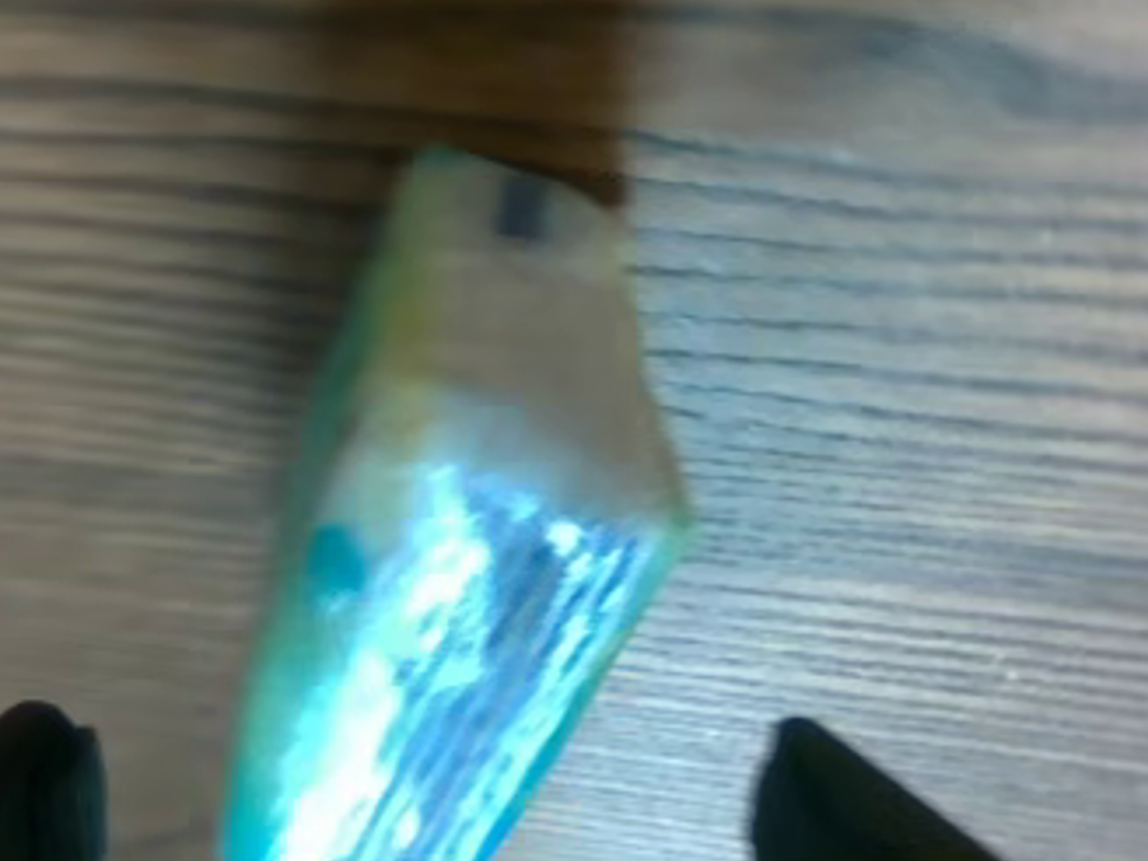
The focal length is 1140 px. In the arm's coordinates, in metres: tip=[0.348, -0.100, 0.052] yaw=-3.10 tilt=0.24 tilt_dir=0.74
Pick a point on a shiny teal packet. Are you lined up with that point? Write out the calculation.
Shiny teal packet: at (449, 558)
Spot straight below the gripper: (417, 718)
Gap right in the picture: about 0.002 m
Gap up in the picture: about 0.016 m
Picture right, in the arm's axes = (cos(yaw), sin(yaw)) = (cos(-3.10), sin(-3.10)) = (-0.999, -0.042)
Picture up, in the arm's axes = (-sin(yaw), cos(yaw)) = (0.042, -0.999)
Move = gap right * picture right + gap up * picture up = 0.002 * (-0.999, -0.042) + 0.016 * (0.042, -0.999) = (-0.001, -0.016) m
New position = tip + move = (0.348, -0.100) + (-0.001, -0.016) = (0.347, -0.116) m
Distance to move = sqrt((-0.001)^2 + (-0.016)^2) = 0.016 m
Lined up (within 0.02 m)? 0.016 < 0.02, so yes
